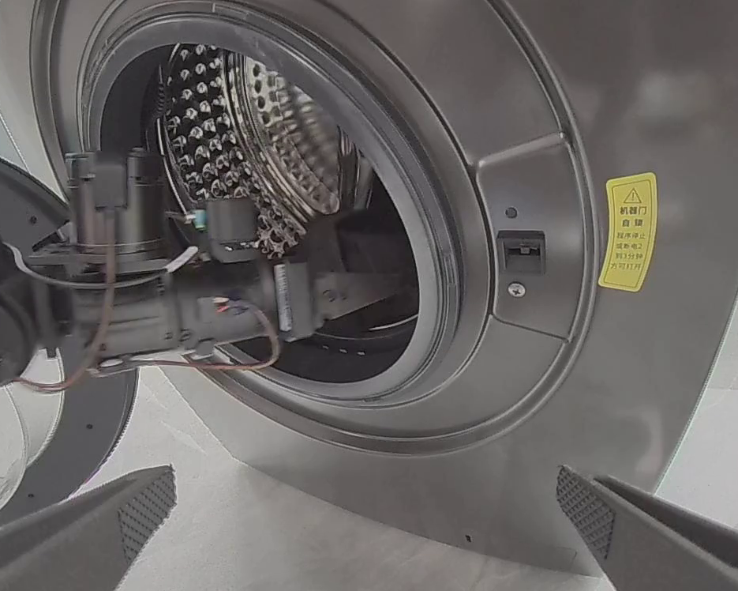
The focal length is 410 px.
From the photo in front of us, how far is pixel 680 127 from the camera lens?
0.372 ft

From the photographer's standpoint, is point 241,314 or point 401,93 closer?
point 401,93

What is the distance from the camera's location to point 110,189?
0.657 feet

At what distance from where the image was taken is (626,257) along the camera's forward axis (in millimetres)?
154

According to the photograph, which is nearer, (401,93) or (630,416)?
(401,93)

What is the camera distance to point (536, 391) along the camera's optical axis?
0.235 meters

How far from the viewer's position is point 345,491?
0.521 metres

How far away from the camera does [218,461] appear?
2.346ft

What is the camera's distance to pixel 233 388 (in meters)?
0.455

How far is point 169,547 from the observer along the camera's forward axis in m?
0.586

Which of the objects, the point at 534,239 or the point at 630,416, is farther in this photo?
the point at 630,416

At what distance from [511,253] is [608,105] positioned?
8.2 cm

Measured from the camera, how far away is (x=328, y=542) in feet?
1.794

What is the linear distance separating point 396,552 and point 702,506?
1.360ft

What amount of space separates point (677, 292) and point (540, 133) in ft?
0.298

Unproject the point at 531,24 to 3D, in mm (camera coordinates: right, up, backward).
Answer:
(56, 90, -116)

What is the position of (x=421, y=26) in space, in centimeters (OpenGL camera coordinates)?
(2.0, 10.2, -13.6)

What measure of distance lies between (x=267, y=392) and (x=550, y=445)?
0.285 meters

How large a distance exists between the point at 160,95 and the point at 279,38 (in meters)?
0.181

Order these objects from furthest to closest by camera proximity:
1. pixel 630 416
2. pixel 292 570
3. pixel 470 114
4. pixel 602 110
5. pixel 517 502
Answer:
pixel 292 570 → pixel 517 502 → pixel 630 416 → pixel 470 114 → pixel 602 110

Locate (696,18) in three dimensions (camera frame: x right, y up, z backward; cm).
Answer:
(10.3, 8.3, -8.9)

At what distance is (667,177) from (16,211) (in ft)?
1.505

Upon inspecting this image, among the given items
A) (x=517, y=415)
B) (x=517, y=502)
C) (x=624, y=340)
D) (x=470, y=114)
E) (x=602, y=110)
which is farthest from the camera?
(x=517, y=502)
